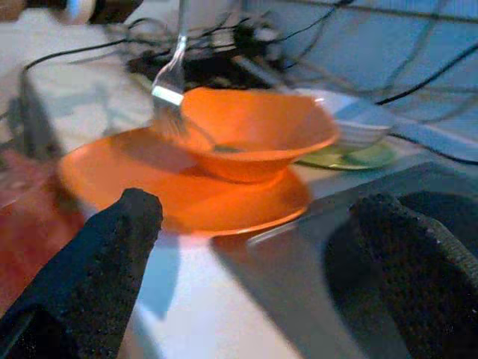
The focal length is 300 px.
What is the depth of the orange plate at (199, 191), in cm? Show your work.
True size ≈ 21.2 cm
Edges: (68, 154), (293, 219)
Size in pixels = sqrt((293 - 68)^2 + (219 - 154)^2) = 234 px
Depth = focal length * true size / size in pixels = 300 * 21.2 / 234 = 27.2 cm
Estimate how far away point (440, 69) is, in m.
0.421
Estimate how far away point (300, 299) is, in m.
0.203
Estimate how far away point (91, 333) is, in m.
0.061
